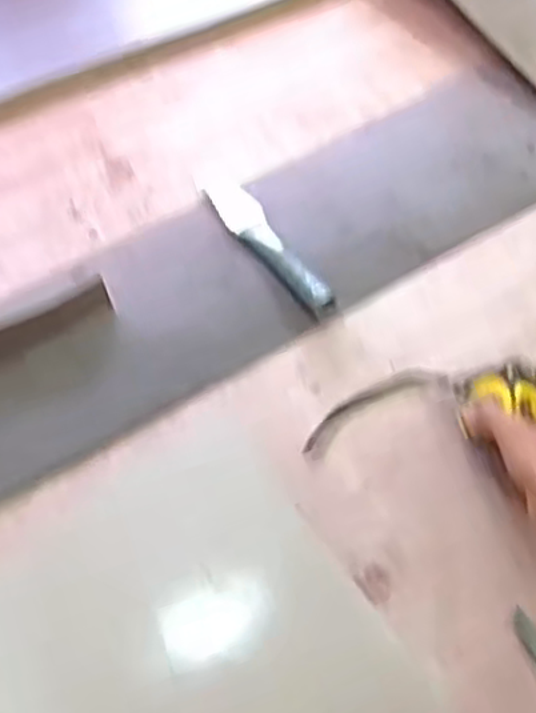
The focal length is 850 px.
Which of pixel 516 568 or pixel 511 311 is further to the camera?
pixel 511 311

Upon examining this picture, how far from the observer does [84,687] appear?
0.65m

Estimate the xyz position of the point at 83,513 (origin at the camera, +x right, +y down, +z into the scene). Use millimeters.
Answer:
(-148, 128, 714)

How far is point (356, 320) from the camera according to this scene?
792 mm

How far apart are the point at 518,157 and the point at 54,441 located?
54.0cm

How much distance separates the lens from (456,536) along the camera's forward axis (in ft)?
2.24

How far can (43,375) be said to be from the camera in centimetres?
76.3

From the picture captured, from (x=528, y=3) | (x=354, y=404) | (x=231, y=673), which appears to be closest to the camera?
(x=231, y=673)

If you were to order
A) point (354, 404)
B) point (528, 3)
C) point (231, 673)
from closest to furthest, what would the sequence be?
point (231, 673)
point (354, 404)
point (528, 3)

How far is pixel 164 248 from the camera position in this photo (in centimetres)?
81.8

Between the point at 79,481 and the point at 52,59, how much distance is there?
51.8 centimetres

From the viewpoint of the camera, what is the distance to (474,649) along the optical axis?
2.102 feet

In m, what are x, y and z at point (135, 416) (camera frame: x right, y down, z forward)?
(-0.113, 0.052, 0.754)

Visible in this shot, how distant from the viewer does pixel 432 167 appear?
0.87 meters

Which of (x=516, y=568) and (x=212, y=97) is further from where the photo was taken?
(x=212, y=97)

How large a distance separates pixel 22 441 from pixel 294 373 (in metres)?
0.24

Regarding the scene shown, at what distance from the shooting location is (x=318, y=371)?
76.8cm

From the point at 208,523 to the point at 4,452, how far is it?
184mm

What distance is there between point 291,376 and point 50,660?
0.30 metres

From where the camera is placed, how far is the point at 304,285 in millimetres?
760

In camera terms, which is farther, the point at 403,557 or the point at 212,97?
the point at 212,97

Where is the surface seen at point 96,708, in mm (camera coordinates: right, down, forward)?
(-125, 259, 647)

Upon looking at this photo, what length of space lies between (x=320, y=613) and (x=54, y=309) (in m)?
0.35
